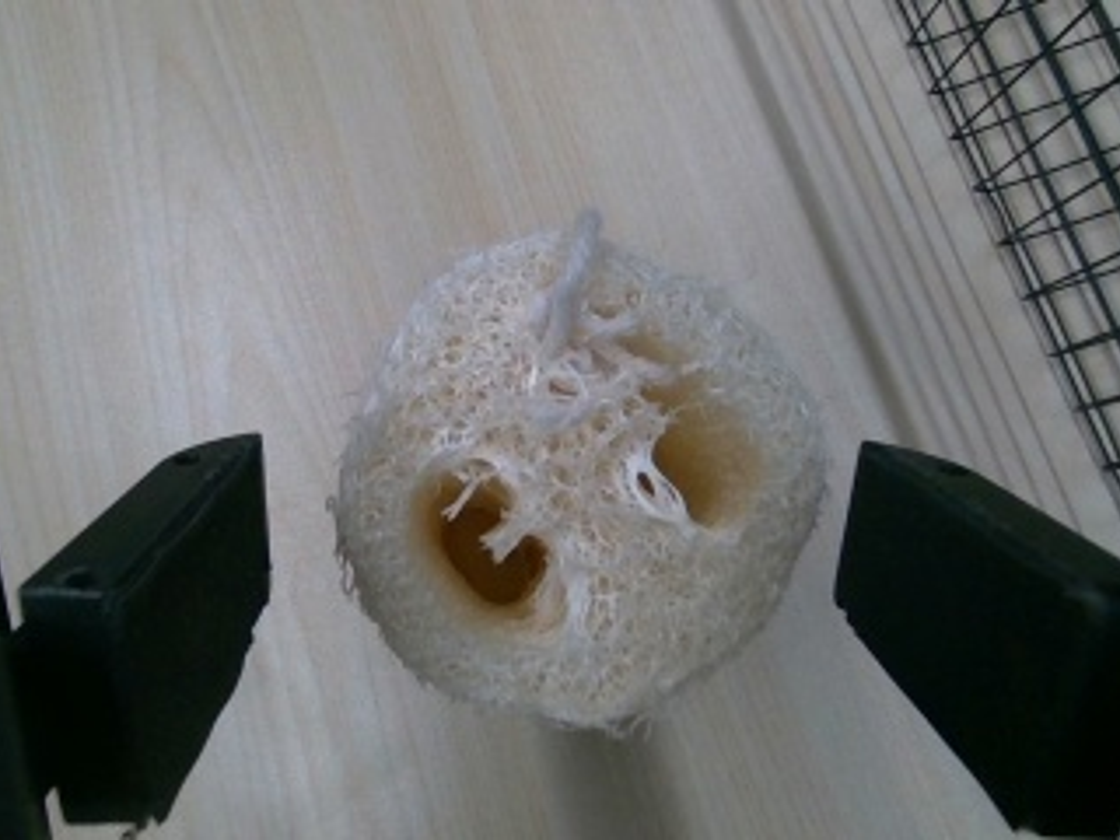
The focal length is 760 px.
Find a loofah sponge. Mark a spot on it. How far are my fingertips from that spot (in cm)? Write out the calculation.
Where the fingertips would meet: pixel (538, 464), depth ~ 11.2 cm
Loofah sponge: pixel (575, 481), depth ~ 9.5 cm
Forward = object depth - fingertip depth = 9.5 - 11.2 = -1.7 cm
Right of the fingertips ~ 0.3 cm
Down from the fingertips ~ 0.1 cm
Distance = sqrt(forward**2 + right**2 + down**2) = sqrt((-1.7)**2 + 0.3**2 + 0.1**2) = 1.7 cm
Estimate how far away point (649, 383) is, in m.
0.094
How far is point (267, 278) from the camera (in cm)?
18.7
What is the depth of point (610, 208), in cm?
18.3
